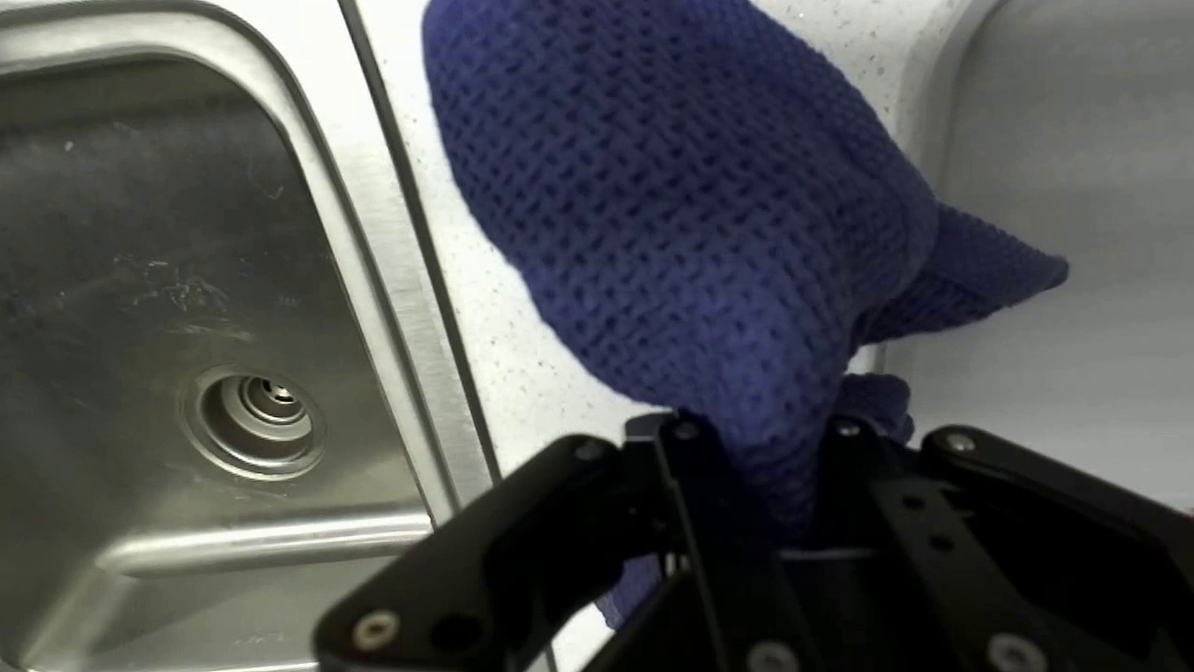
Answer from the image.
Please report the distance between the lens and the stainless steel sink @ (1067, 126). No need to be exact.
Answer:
292 mm
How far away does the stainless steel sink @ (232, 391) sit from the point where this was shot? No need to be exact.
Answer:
563 mm
